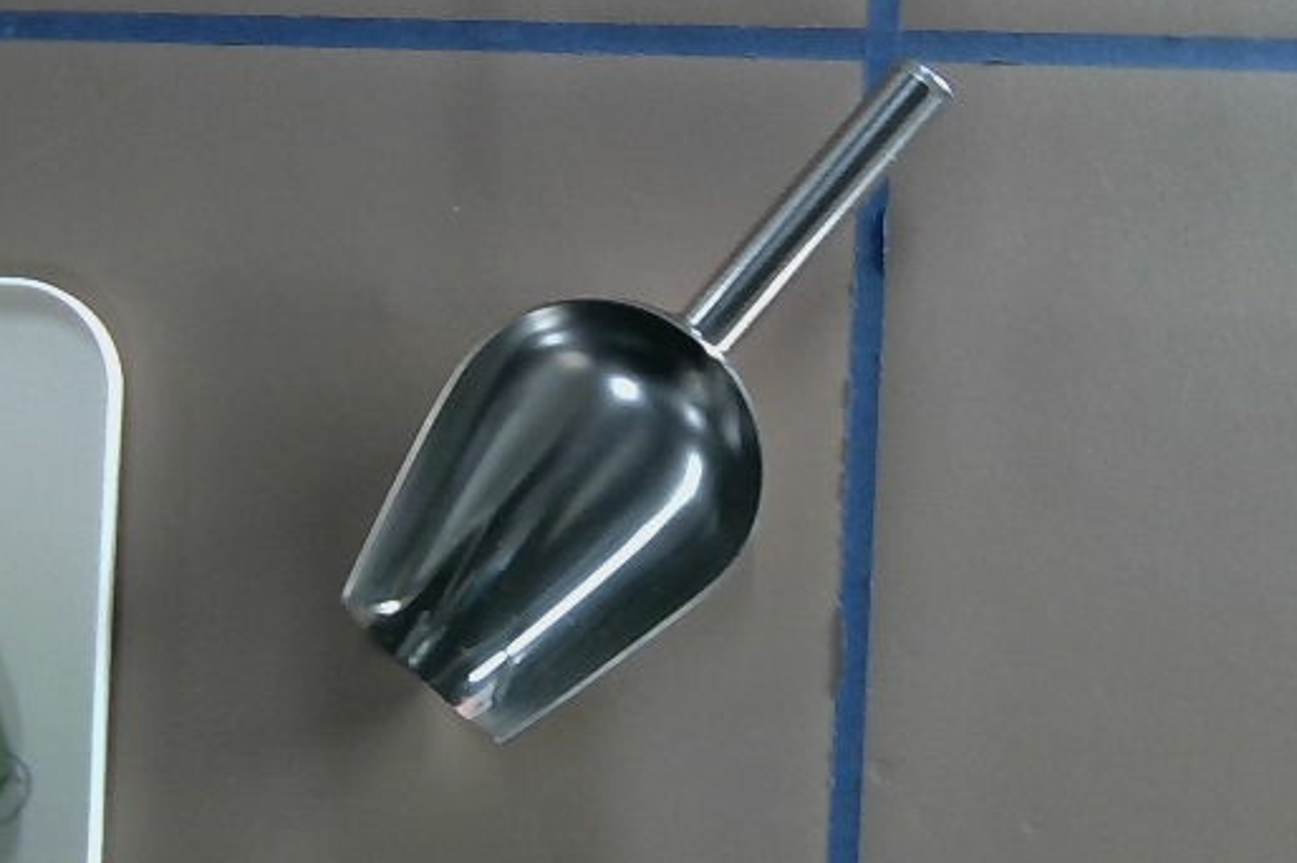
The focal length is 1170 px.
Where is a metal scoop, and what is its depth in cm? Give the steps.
Pixel: (579, 483)
Edge pixels: (414, 673), (933, 74)
Size in pixels = √((933 - 414)² + (673 - 74)²) = 793 px
True size ≈ 23.4 cm
Depth = focal length · true size / size in pixels = 1170 · 23.4 / 793 = 34.5 cm
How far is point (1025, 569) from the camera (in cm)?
36.5
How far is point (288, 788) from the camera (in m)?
0.387
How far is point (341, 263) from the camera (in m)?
0.384
